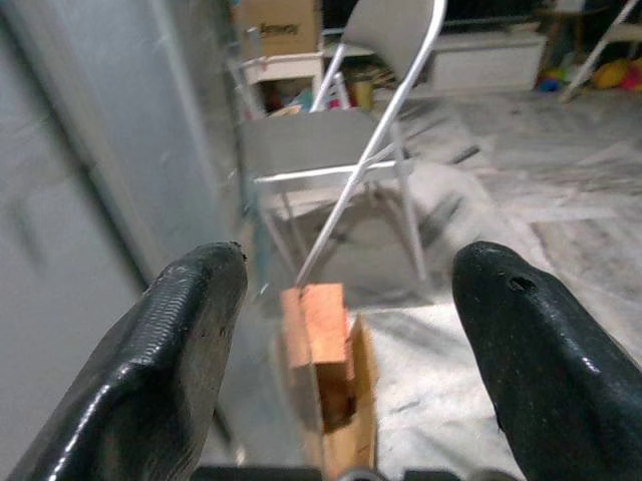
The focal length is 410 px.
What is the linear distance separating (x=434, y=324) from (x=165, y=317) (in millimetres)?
1075

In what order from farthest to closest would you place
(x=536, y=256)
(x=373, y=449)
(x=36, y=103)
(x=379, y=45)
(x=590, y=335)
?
1. (x=536, y=256)
2. (x=379, y=45)
3. (x=373, y=449)
4. (x=36, y=103)
5. (x=590, y=335)

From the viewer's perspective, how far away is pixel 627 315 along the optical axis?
104.3 centimetres

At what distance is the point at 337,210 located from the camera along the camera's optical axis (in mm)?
962

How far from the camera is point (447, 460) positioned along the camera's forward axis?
829 millimetres

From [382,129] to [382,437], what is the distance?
659 millimetres

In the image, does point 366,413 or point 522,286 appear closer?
point 522,286

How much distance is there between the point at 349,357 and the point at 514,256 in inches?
32.16

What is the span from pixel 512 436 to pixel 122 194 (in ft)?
0.468

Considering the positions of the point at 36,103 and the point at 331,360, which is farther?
the point at 331,360

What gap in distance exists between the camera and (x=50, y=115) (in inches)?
5.18

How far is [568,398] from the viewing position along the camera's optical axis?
0.199 ft

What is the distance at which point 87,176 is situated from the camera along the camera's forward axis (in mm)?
145

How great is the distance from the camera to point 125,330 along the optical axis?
63 mm

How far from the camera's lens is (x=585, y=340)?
6.2cm

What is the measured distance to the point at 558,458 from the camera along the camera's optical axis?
6.4 cm

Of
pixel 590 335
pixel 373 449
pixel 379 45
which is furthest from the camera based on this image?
pixel 379 45

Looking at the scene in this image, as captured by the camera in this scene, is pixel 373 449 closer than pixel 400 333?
Yes

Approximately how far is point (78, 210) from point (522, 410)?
0.499 feet

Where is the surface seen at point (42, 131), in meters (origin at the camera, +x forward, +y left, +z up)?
(0.132, 0.091, 0.035)

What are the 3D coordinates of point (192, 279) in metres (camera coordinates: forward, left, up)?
(0.074, 0.024, -0.007)

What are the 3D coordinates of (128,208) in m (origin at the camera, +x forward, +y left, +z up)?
(0.154, 0.073, 0.011)

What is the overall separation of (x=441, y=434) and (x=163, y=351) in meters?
0.942
